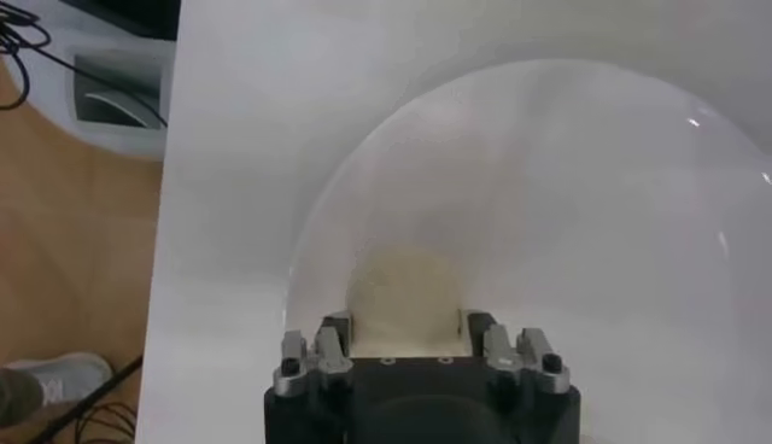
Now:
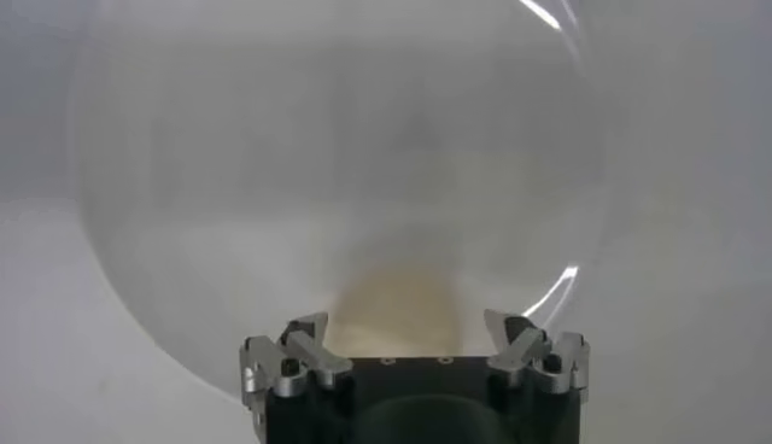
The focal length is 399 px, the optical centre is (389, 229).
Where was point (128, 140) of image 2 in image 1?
[330, 283]
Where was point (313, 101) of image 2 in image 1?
[500, 268]
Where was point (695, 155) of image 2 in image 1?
out of view
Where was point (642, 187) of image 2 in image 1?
out of view
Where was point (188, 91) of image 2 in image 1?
[390, 244]
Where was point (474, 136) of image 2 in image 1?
[656, 326]
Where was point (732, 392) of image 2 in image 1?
out of view
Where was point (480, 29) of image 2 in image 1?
[684, 222]
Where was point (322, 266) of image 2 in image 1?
hidden
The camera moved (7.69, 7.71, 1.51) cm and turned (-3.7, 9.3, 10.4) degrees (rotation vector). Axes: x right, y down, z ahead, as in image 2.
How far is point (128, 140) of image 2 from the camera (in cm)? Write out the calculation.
Same point in image 1: (330, 283)
Lens distortion: small
Without the rotation = (330, 283) rotated by (3.7, -9.3, -10.4) degrees = (272, 275)
Parallax in x = 272 - 128 = 144 px
Pixels from centre = 272 - 389 = -117 px
Depth = (focal length * move right - pixels from centre * move ahead) / parallax = (399 * 7.69 - (-117) * 1.51) / 144 = (3068.31 - (-176.67)) / 144 = 3244.98 / 144 = 22.5 cm
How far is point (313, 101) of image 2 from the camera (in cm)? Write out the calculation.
Same point in image 1: (500, 268)
Lens distortion: small
Without the rotation = (500, 268) rotated by (3.7, -9.3, -10.4) degrees = (435, 227)
Parallax in y = 227 - 101 = 126 px
Pixels from centre = 227 - 229 = -2 px
Depth = (focal length * move down - pixels from centre * move ahead) / parallax = (399 * 7.71 - (-2) * 1.51) / 126 = (3076.29 - (-3.02)) / 126 = 3079.31 / 126 = 24.4 cm
